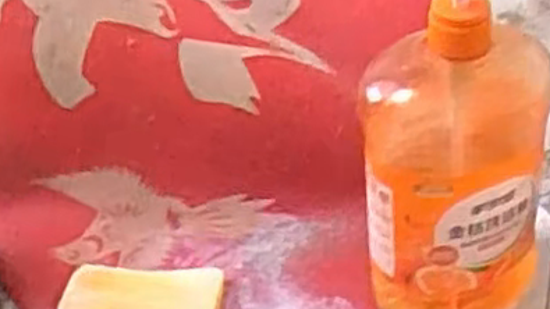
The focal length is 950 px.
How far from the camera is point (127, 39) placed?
0.760 metres

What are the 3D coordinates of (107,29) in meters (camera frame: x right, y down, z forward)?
(-0.129, -0.098, 0.761)

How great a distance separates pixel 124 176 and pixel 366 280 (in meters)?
0.216

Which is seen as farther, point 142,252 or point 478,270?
point 142,252

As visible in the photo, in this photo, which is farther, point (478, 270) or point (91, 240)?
point (91, 240)

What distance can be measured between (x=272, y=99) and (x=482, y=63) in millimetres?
244

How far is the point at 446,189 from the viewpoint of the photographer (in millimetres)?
549

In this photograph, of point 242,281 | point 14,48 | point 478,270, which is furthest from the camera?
point 14,48

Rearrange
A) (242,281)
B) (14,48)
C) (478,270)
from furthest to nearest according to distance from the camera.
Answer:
(14,48), (242,281), (478,270)

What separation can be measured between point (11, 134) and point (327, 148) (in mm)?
276

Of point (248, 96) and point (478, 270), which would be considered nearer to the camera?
point (478, 270)

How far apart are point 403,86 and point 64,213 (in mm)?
319

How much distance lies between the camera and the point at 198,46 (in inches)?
29.42

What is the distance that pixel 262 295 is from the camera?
684 millimetres

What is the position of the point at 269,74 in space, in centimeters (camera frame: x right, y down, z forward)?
(-0.4, -6.2, 74.2)

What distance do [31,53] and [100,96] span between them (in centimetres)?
6.4

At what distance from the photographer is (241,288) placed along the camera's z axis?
0.693 metres

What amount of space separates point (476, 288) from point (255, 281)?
164 mm

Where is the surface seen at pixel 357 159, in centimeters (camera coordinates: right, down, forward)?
(6.3, 0.4, 72.5)

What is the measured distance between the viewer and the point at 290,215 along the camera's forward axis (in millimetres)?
737

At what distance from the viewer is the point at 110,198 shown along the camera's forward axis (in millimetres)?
757

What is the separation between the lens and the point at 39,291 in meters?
0.722

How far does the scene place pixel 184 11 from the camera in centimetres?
81.7
